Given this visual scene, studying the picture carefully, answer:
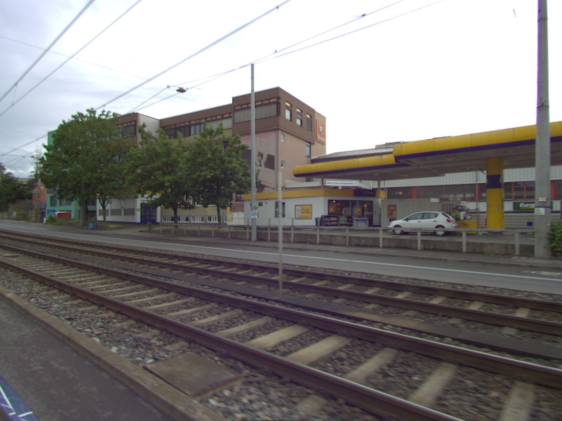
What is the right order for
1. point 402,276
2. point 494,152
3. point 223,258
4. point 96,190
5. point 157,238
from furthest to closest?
point 96,190 → point 157,238 → point 494,152 → point 223,258 → point 402,276

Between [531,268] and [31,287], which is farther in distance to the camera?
[531,268]

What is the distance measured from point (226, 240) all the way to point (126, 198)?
3140 cm

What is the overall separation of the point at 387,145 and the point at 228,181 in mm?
31531

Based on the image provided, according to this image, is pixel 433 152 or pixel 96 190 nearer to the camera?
pixel 433 152

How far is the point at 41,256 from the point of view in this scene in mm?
15519

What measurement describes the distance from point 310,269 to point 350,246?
28.4 ft

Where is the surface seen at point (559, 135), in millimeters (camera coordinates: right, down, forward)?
(12378, -3226, 15774)

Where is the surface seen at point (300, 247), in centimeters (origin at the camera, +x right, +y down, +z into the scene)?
(121, 222, 2189)

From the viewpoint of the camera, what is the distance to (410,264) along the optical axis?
13928 mm

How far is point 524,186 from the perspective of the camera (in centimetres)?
3700

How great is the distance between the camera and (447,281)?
964cm

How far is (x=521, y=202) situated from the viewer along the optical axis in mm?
37061

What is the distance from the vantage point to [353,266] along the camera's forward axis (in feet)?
42.4

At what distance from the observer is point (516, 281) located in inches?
384

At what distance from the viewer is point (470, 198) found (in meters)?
39.5

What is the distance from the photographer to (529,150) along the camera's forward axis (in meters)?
18.2

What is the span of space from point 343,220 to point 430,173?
292 inches

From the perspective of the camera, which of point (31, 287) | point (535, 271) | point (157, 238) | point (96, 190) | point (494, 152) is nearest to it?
point (31, 287)

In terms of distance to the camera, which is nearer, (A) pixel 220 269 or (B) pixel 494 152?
(A) pixel 220 269

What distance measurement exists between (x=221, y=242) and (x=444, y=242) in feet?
49.9

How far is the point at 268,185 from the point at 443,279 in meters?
32.9

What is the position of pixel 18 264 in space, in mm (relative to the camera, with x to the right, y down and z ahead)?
(-10106, 2004, 13348)
